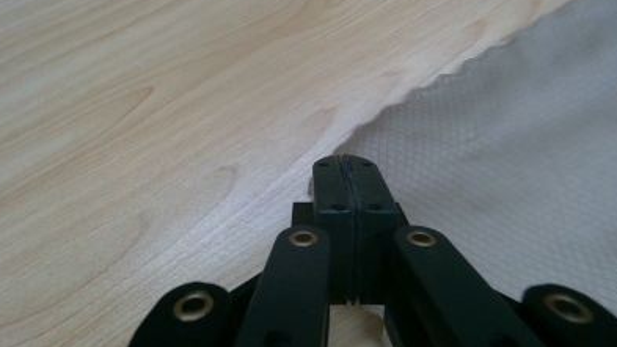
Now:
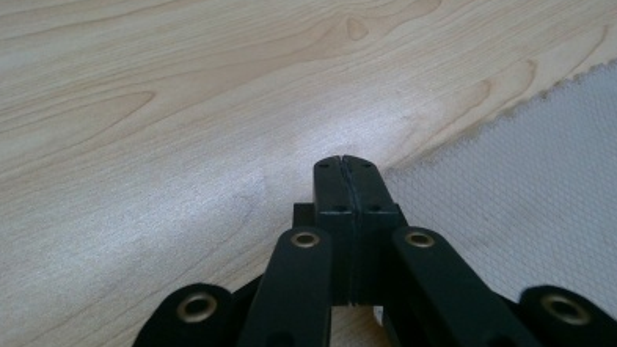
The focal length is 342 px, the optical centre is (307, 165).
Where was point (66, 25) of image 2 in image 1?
[83, 44]
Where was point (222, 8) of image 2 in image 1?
[208, 3]
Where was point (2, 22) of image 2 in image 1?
[38, 51]
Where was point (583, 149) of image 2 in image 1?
[601, 76]
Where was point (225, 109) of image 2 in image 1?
[212, 92]
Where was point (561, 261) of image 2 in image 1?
[570, 201]
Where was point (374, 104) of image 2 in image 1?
[353, 65]
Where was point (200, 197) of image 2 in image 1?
[191, 172]
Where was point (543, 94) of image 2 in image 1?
[550, 24]
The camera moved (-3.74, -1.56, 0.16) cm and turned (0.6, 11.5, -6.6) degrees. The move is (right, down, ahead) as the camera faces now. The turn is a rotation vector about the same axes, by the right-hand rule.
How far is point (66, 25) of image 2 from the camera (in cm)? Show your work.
Same point in image 1: (83, 44)
Lens distortion: small
Without the rotation = (83, 44) rotated by (-0.6, -11.5, 6.6) degrees = (-11, -6)
Parallax in x = -11 - 66 = -77 px
Pixels from centre = -11 - 307 = -318 px
Depth = (focal length · move right - pixels from centre · move ahead) / parallax = (342 · (-3.74) - (-318) · 0.16) / (-77) = (-1279.08 - (-50.88)) / (-77) = -1228.2 / (-77) = 16.0 cm
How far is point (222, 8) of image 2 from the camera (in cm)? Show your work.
Same point in image 1: (208, 3)
Lens distortion: small
Without the rotation = (208, 3) rotated by (-0.6, -11.5, 6.6) degrees = (150, -20)
Parallax in x = 150 - 222 = -72 px
Pixels from centre = 150 - 307 = -157 px
Depth = (focal length · move right - pixels from centre · move ahead) / parallax = (342 · (-3.74) - (-157) · 0.16) / (-72) = (-1279.08 - (-25.12)) / (-72) = -1253.96 / (-72) = 17.4 cm
